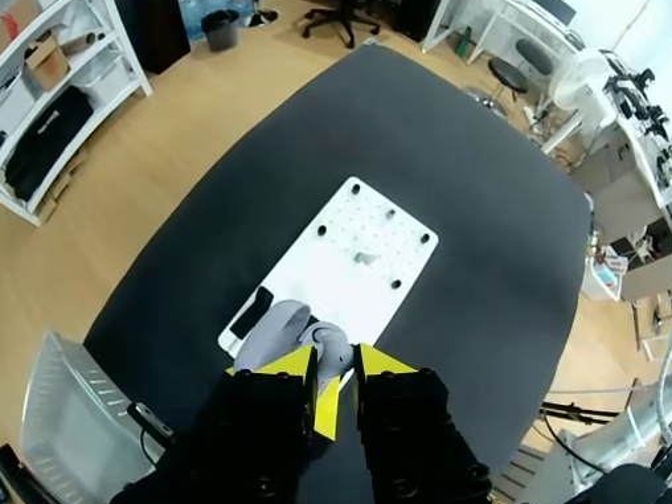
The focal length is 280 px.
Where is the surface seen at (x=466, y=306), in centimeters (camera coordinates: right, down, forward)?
(18.9, 8.0, 37.2)

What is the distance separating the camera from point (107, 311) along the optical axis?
0.314 metres

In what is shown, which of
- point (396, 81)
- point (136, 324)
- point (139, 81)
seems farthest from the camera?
point (139, 81)

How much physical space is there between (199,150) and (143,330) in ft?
3.938

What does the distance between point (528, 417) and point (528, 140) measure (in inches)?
22.72

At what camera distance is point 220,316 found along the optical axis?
33.6cm

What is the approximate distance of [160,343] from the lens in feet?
1.033

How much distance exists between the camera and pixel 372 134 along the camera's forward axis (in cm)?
44.1

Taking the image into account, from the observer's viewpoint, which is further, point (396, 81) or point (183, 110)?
point (183, 110)

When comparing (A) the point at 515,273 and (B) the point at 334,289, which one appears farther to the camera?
(A) the point at 515,273

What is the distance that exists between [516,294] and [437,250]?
163 mm

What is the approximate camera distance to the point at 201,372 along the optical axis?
1.023 feet

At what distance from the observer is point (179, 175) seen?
1195 mm

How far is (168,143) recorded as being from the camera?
1240mm

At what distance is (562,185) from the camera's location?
474 millimetres

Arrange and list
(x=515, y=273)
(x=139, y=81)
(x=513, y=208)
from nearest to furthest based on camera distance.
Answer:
(x=515, y=273)
(x=513, y=208)
(x=139, y=81)

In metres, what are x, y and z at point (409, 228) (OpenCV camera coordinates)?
(0.105, -0.034, 0.390)

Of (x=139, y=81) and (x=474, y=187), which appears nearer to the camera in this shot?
(x=474, y=187)

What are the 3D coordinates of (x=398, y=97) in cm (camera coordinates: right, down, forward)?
(12.1, -30.1, 47.6)

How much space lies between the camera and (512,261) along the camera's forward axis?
40.1 cm

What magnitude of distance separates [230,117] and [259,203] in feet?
4.048

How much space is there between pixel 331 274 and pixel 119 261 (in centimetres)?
123.0

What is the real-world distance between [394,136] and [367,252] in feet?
0.713
